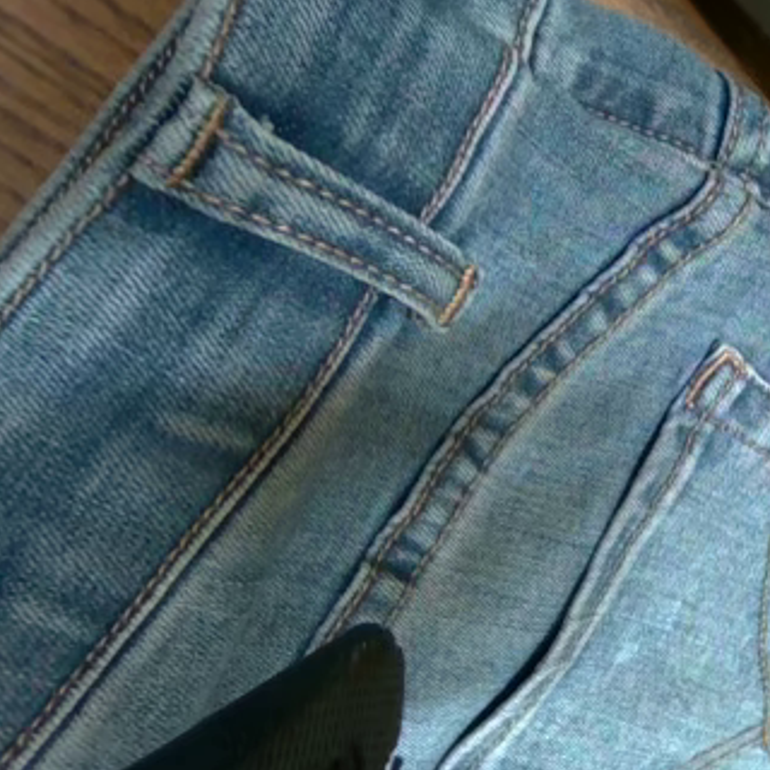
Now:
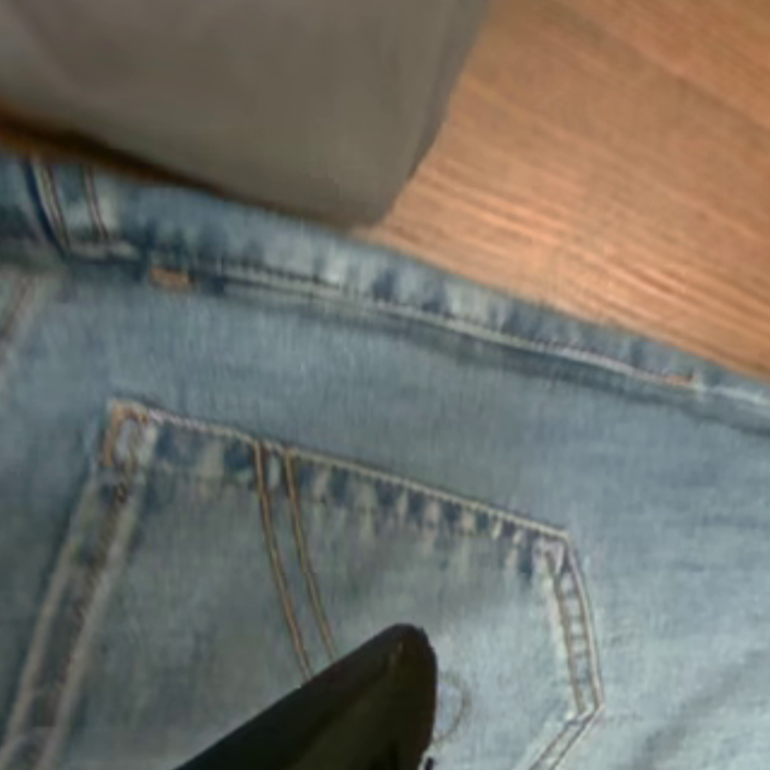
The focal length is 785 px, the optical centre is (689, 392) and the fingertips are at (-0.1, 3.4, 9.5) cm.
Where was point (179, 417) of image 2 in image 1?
[762, 377]
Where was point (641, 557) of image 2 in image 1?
out of view
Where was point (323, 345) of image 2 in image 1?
out of view
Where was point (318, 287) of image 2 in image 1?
out of view
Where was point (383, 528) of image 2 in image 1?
out of view
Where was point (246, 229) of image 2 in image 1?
out of view
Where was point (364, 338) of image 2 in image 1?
out of view
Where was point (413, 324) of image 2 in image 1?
out of view
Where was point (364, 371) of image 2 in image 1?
out of view
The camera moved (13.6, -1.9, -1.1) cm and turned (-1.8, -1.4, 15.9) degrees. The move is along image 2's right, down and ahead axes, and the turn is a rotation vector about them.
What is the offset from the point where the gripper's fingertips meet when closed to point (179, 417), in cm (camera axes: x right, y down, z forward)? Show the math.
In image 1: (762, 377)
Lens distortion: small
Corrected for the turn = (762, 377) rotated by (1.8, 1.4, -15.9) degrees = (771, 330)
Shift in x = 771 - 179 = 592 px
Pixels from centre = 771 - 689 = 82 px
Depth = (focal length × move right - pixels from centre × move ahead) / shift = (785 × 13.6 - 82 × (-1.1)) / 592 = (10676 - (-90.2)) / 592 = 10766.2 / 592 = 18.2 cm
Right of the camera ≈ -12.0 cm
Down from the camera ≈ 0.6 cm
From the fingertips = (right, down, depth) - fingertips = (-12.0, 0.6, 18.2) - (-0.1, 3.4, 9.5) = (-11.9, -2.8, 8.7) cm
Between the fingers? no
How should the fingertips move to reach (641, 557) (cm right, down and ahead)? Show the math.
In image 1: out of view, so can't triangulate
Depth ≈ 25.0 cm
Right of the camera = (x - centre x) × depth / focal length = (641 - 689) × 25.0 / 785 = -1.5 cm
Down from the camera = (y - centre y) × depth / focal length = (557 - 392) × 25.0 / 785 = 5.3 cm
From the fingertips = (right, down, depth) - fingertips = (-1.5, 5.3, 25.0) - (-0.1, 3.4, 9.5) = (-1.4, 1.9, 15.5) cm
Between the fingers? no
